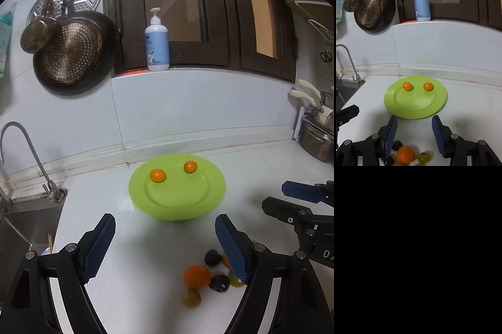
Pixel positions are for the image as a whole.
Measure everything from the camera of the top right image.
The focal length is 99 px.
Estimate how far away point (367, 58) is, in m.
0.479
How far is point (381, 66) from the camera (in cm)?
48.8
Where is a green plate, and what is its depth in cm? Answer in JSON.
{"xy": [437, 104], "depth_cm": 29.3}
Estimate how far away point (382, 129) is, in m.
0.090
